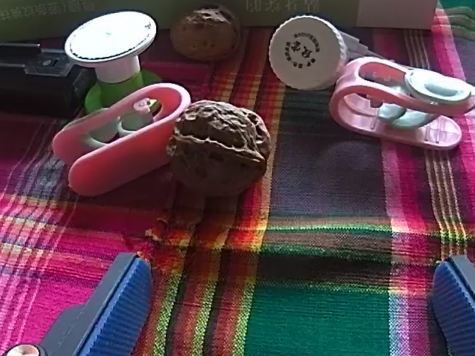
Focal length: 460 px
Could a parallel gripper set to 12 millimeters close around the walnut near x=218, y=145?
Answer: No
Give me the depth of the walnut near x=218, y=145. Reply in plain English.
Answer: About 126 millimeters from the camera.
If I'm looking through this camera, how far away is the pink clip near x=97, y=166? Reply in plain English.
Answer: I'd say 134 millimeters.
